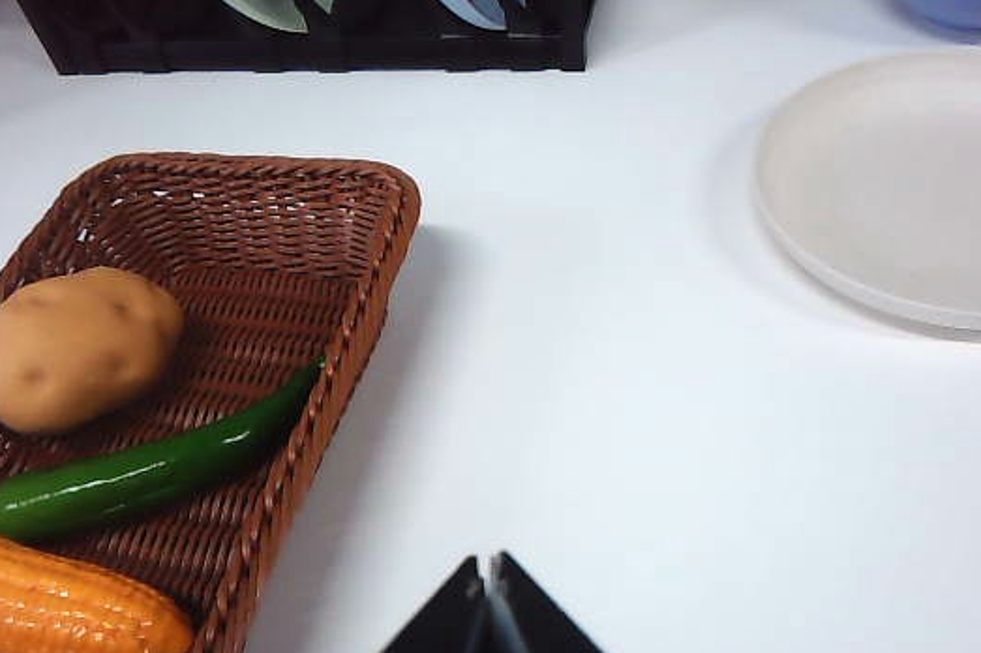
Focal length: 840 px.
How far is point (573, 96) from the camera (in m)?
0.53
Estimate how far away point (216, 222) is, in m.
0.44
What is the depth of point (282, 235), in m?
0.44
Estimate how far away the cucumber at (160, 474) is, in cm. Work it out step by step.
Physical size ≈ 2.6 cm
Endpoints: (148, 441), (171, 501)
Size in pixels = √((171 - 148)² + (501 - 441)²) = 64 px
Distance = focal length · physical size / size in pixels = 840 · 2.6 / 64 = 34.1 cm
